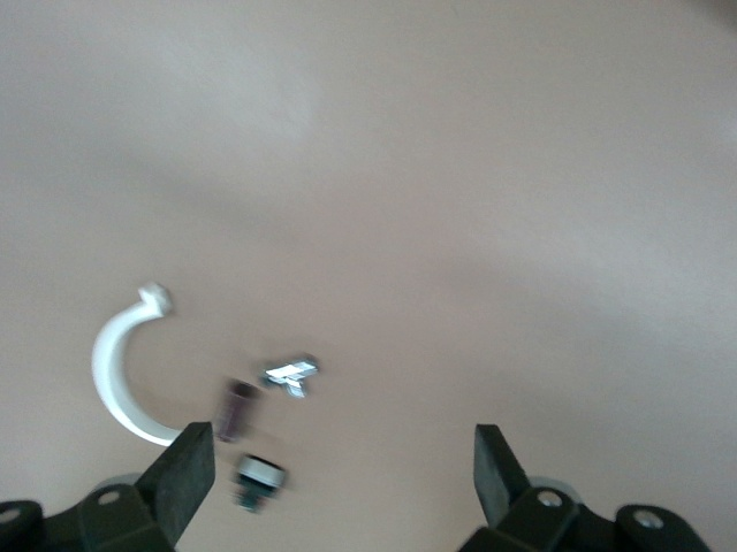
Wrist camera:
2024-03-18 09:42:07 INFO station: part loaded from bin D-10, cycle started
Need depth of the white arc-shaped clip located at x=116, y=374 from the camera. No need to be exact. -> roughly 0.50 metres
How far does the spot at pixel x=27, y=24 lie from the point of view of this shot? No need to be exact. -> roughly 0.43 metres
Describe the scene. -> A few small objects lie on a plain, pale surface, seen between two black gripper fingers. There is a white curved piece, a shiny silver T-shaped part, a dark cylinder and a small part with a pale top and dark body. The image is slightly blurry.
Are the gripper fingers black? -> Yes, both gripper fingers are black.
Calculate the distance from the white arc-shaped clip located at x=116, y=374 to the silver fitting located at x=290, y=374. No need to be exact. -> roughly 0.20 metres
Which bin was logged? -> The logged bin was D-10.
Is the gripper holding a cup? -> No, no cup is visible.
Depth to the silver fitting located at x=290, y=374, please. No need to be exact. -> roughly 0.47 metres
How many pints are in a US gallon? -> Eight pints
